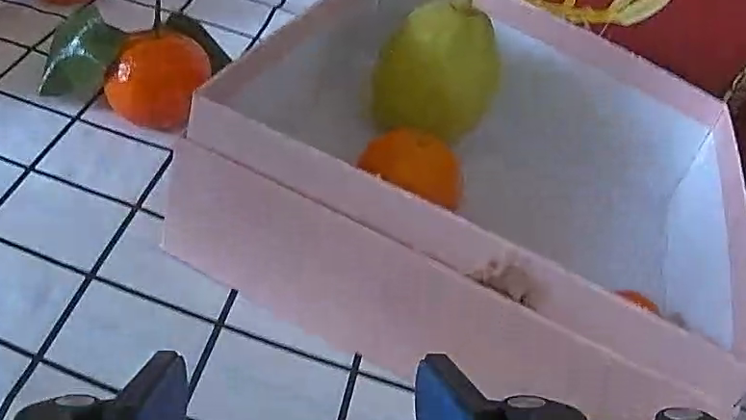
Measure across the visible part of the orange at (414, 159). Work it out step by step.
Actual size ~ 3.9 cm
Opposite edges: (374, 140), (462, 183)
Apparent size = sqrt((462 - 374)**2 + (183 - 140)**2) = 98 px
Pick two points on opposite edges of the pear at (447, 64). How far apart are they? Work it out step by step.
Actual size ~ 5.4 cm
Opposite edges: (404, 20), (489, 106)
Apparent size = sqrt((489 - 404)**2 + (106 - 20)**2) = 121 px
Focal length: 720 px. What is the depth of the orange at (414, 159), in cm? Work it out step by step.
Depth = focal length * actual size / apparent size = 720 * 3.9 / 98 = 28.7 cm
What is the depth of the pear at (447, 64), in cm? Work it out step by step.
Depth = focal length * actual size / apparent size = 720 * 5.4 / 121 = 32.1 cm
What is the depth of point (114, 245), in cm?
25.3
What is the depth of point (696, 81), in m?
0.34
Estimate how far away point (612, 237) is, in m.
0.32
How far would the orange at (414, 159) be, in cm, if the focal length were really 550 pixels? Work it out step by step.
Depth = focal length * actual size / apparent size = 550 * 3.9 / 98 = 21.9 cm
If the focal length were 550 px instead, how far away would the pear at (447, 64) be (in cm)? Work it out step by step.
Depth = focal length * actual size / apparent size = 550 * 5.4 / 121 = 24.5 cm
